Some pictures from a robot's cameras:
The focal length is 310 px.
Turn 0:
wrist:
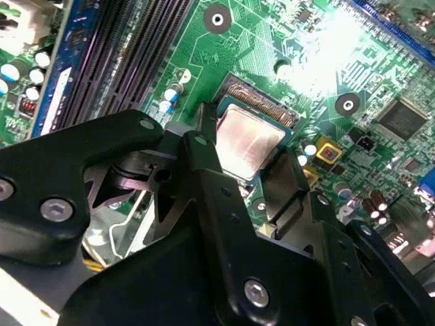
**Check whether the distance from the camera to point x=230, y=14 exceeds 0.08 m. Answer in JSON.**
{"value": true}

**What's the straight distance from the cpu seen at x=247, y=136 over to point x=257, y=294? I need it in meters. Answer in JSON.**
{"value_m": 0.095}

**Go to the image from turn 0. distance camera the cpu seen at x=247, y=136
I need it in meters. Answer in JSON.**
{"value_m": 0.150}

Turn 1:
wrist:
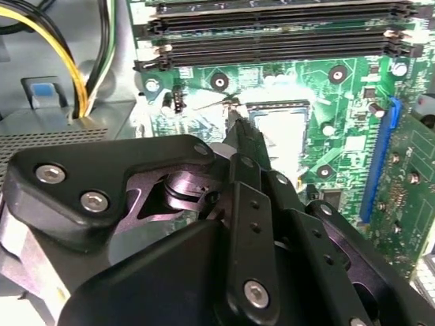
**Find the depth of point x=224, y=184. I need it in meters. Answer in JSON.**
{"value_m": 0.114}

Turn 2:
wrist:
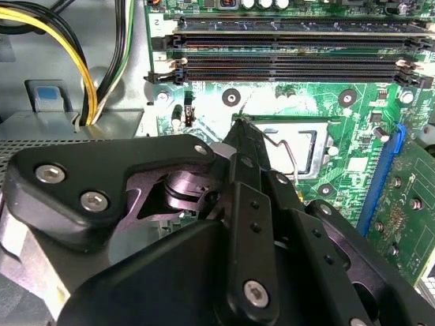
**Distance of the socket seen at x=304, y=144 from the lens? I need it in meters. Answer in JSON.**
{"value_m": 0.215}

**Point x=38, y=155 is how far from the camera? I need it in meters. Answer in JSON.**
{"value_m": 0.075}

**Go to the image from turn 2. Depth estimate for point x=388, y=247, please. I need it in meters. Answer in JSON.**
{"value_m": 0.220}

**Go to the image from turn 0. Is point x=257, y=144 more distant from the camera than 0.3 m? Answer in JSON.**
{"value": false}

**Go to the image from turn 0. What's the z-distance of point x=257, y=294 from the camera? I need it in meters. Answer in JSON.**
{"value_m": 0.065}

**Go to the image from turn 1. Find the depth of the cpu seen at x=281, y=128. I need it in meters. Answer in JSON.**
{"value_m": 0.213}

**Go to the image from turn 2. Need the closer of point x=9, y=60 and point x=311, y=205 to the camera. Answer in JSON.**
{"value": "point x=311, y=205"}

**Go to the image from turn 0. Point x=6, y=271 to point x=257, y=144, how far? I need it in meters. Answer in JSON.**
{"value_m": 0.114}

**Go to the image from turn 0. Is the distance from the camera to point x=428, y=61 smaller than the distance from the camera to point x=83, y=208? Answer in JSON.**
{"value": false}

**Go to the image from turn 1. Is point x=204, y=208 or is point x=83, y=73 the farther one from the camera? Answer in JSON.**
{"value": "point x=83, y=73"}

